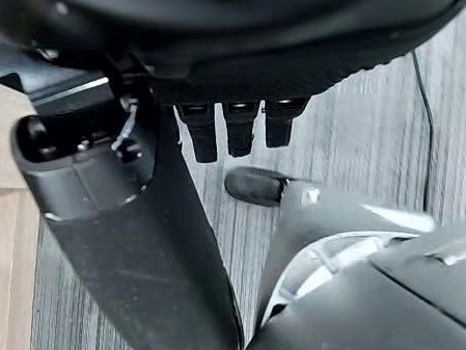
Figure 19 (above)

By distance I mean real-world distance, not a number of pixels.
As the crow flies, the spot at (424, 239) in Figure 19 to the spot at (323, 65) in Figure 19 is 0.09 m.
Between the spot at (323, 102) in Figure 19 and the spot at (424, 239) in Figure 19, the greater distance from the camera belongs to the spot at (323, 102) in Figure 19.
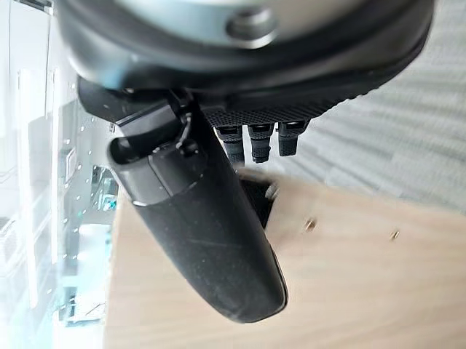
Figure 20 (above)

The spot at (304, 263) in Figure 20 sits 0.11 m from the camera.
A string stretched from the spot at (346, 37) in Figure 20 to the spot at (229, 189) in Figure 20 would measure 0.05 m.
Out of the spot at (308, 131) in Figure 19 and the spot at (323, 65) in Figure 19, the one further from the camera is the spot at (308, 131) in Figure 19.
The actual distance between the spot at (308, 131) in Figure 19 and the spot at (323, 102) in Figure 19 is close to 0.06 m.
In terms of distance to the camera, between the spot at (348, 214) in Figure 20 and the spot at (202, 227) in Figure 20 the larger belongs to the spot at (348, 214) in Figure 20.
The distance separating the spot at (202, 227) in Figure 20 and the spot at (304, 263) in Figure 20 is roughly 0.07 m.
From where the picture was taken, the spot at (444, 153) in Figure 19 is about 0.56 m away.
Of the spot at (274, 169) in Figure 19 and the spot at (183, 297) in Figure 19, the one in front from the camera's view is the spot at (183, 297) in Figure 19.
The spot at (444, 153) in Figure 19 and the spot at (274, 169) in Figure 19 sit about 0.28 m from each other.
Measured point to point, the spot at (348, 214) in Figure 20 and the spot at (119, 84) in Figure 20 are 0.10 m apart.
